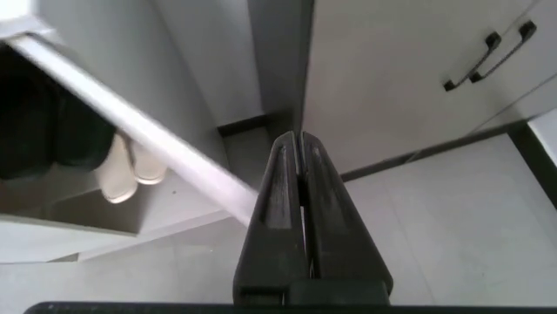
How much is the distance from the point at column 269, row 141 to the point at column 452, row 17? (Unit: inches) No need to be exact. Best guess: 31 inches.
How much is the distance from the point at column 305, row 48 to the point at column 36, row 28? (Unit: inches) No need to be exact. Best guess: 9 inches.
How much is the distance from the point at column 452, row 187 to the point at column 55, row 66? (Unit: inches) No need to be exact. Best guess: 45 inches.
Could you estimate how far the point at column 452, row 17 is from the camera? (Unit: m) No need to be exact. Roughly 0.32 metres.
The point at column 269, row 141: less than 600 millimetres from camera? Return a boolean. False
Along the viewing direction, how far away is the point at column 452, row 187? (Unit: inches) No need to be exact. Estimated at 40 inches.
